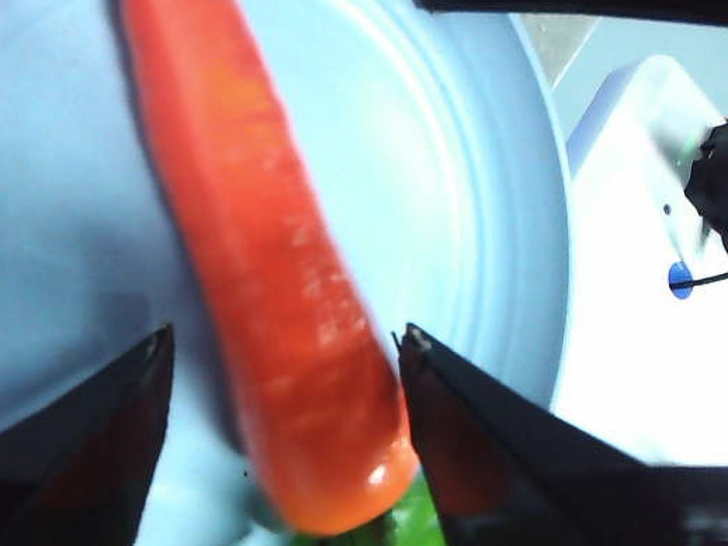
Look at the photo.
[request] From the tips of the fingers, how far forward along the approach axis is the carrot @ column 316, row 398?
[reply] 0.006 meters
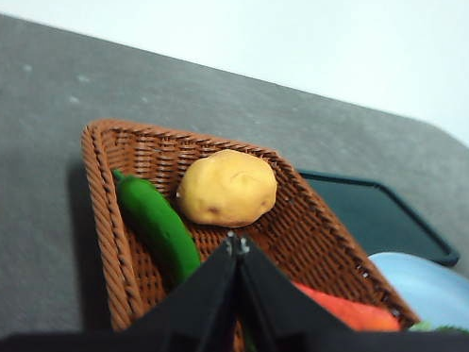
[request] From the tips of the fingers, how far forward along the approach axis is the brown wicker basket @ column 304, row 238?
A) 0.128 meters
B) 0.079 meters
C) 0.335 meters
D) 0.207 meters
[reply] D) 0.207 meters
